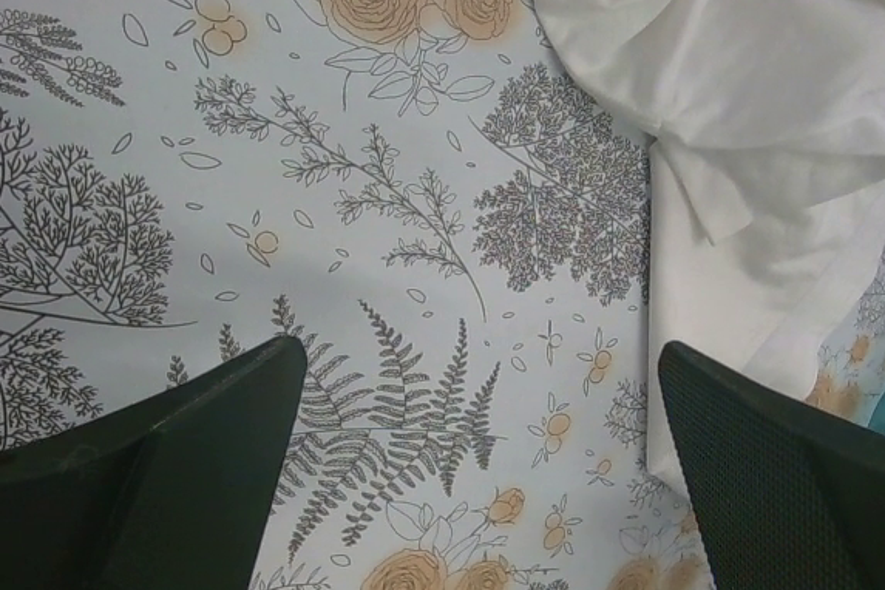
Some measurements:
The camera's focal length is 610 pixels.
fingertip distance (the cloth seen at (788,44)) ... 0.170 meters.
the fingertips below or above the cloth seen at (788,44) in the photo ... Below.
